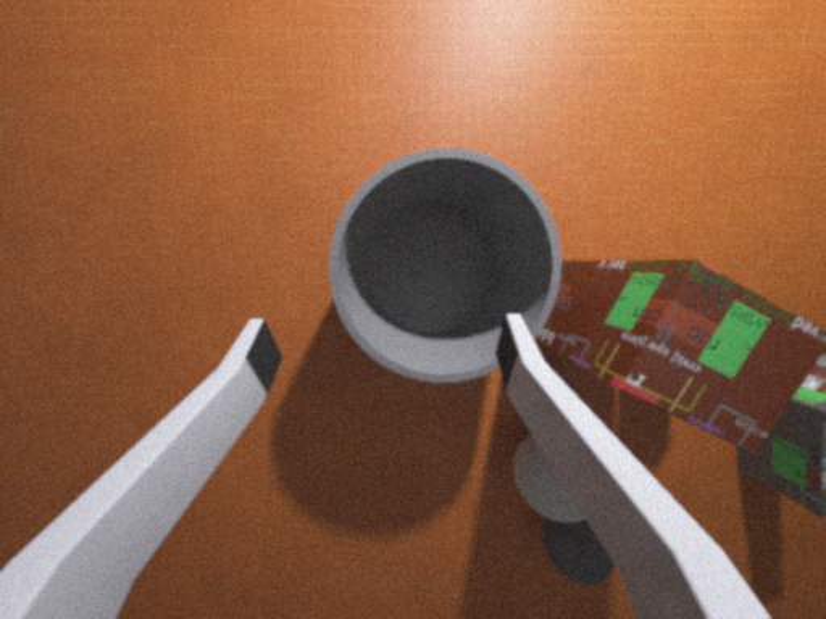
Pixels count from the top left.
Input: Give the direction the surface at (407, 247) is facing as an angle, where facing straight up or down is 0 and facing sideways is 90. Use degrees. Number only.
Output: 0
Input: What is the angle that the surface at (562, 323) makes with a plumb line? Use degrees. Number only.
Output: 0
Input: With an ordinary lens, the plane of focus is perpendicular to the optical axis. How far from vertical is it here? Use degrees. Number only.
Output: 81
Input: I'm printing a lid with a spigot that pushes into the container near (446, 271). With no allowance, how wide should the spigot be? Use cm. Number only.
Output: 12
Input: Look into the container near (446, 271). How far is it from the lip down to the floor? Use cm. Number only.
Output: 8
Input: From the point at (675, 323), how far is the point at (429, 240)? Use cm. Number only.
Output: 17
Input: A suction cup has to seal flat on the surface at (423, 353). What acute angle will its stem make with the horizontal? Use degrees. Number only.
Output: 5
